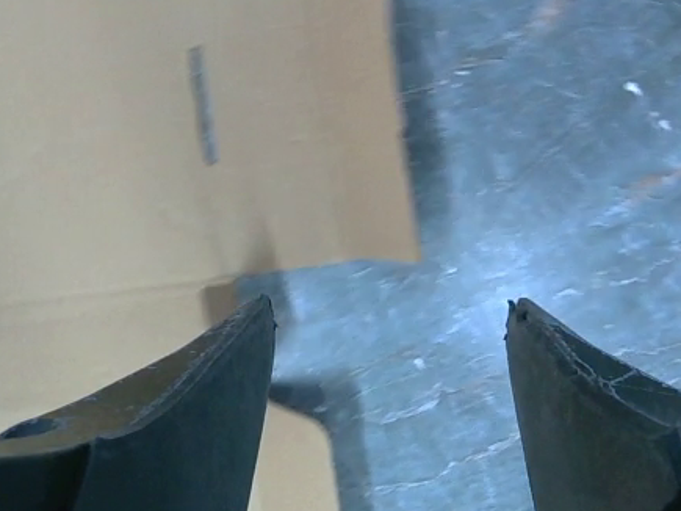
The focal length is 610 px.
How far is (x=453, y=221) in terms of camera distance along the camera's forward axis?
1.026ft

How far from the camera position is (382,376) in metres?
0.328

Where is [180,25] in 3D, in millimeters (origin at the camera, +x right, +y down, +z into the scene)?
(-81, -117, 317)

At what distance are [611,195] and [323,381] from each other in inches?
7.09

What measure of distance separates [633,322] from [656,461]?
0.891ft

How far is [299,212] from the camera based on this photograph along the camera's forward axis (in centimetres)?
32.2

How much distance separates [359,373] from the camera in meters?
0.330

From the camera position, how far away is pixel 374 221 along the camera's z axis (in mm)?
317

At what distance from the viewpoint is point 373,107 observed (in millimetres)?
310

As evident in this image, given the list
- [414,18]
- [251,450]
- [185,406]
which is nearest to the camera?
[185,406]

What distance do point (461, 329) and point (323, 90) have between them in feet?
0.470

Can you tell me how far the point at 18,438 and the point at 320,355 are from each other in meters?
0.260

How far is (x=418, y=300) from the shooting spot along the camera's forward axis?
320 millimetres

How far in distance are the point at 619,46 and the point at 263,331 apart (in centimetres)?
24.9

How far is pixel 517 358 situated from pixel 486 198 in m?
0.185

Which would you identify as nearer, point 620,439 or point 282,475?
point 620,439

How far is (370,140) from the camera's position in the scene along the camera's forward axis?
312 mm

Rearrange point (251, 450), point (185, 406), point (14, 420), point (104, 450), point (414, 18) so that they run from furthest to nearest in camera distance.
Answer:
point (14, 420) > point (414, 18) > point (251, 450) > point (185, 406) > point (104, 450)

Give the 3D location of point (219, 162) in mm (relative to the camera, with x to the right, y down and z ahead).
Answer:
(-62, -49, 324)

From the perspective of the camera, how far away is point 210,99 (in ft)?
1.051

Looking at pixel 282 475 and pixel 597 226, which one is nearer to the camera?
pixel 597 226

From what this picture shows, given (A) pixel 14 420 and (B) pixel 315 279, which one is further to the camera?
(A) pixel 14 420

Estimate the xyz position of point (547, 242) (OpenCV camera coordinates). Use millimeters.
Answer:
(107, -7, 308)
